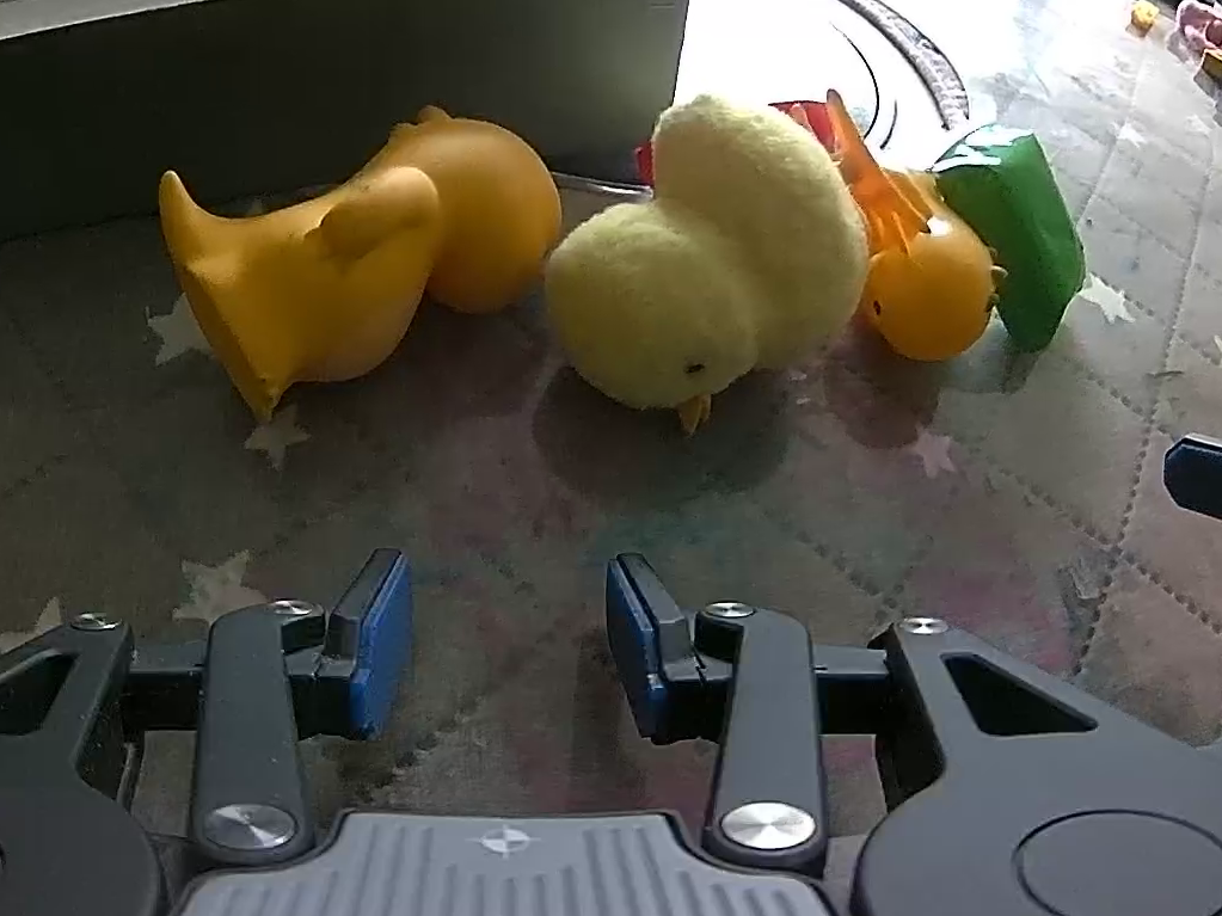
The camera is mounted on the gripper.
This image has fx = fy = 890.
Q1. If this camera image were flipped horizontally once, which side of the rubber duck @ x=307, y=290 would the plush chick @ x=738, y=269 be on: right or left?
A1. left

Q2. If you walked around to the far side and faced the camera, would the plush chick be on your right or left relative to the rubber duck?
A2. left

